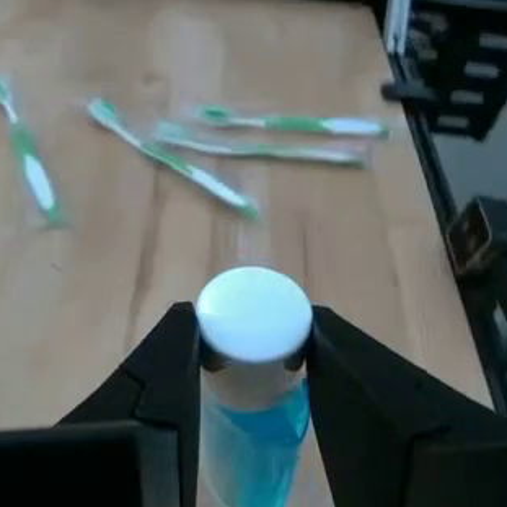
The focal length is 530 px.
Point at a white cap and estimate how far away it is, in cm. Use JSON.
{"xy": [253, 326], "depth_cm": 9.9}
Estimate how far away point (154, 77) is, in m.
0.528
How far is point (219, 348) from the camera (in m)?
0.097
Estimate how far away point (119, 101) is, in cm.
49.6
